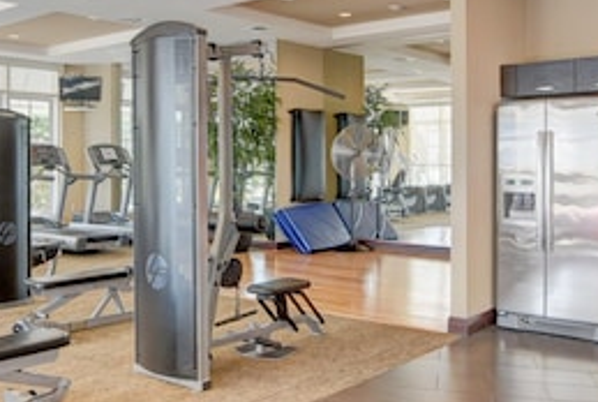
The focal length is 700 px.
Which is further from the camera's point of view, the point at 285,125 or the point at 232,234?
the point at 285,125

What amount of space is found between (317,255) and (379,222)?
5.20ft

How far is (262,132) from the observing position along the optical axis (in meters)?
10.2

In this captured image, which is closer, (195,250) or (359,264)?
(195,250)

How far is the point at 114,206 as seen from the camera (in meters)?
13.1

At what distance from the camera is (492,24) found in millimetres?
5640

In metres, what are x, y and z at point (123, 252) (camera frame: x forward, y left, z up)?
(10.12, 2.60, -0.75)

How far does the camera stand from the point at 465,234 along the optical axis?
17.8ft

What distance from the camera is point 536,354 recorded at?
16.4 feet

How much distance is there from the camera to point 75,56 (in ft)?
40.8

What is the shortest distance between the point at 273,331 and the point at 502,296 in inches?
73.8

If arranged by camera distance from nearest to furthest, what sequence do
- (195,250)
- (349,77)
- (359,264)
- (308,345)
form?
(195,250)
(308,345)
(359,264)
(349,77)

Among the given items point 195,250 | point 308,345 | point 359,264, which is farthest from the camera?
point 359,264

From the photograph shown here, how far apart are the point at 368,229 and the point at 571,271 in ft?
17.8

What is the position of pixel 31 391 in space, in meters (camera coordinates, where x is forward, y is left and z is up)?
(3.76, 1.46, -1.03)

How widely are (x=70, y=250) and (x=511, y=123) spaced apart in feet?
21.5

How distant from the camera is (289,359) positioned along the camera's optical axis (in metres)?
4.80

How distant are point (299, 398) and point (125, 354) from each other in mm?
1422

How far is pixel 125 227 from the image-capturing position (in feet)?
29.4

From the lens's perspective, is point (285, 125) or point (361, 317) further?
point (285, 125)

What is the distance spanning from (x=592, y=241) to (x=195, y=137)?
3.15m

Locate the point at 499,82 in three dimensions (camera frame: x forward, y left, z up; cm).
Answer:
(586, -166, 100)

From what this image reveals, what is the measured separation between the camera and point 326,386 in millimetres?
4240
